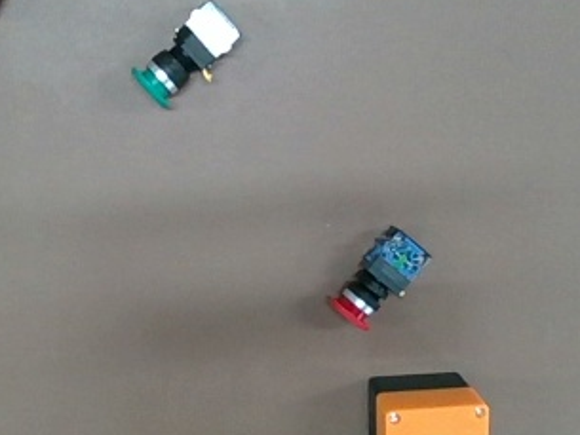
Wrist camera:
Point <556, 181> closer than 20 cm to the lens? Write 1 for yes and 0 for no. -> 0
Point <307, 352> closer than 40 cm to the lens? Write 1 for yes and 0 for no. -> 0
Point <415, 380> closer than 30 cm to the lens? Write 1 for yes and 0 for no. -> 0
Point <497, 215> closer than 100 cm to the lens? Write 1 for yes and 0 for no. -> 1
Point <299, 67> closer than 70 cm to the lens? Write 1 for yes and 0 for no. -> 1
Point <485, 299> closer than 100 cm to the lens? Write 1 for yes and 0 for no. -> 1
